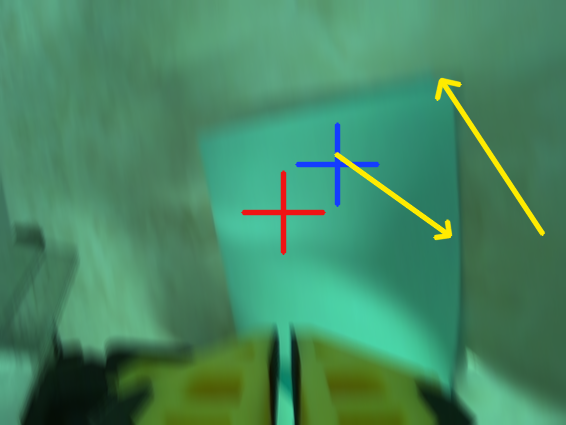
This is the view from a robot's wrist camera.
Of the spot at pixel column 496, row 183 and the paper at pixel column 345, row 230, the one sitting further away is the paper at pixel column 345, row 230.
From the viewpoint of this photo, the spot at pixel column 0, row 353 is 8.1 cm away.
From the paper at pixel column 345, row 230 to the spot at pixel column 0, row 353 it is 9.6 cm.
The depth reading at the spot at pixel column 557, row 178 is 7.2 cm.
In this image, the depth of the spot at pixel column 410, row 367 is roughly 10.4 cm.
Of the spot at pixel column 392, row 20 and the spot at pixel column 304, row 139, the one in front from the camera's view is the spot at pixel column 392, row 20.
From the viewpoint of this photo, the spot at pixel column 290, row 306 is 13.5 cm away.
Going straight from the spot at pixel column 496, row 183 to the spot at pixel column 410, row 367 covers 5.9 cm.
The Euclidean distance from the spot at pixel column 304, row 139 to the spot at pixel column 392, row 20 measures 4.2 cm.
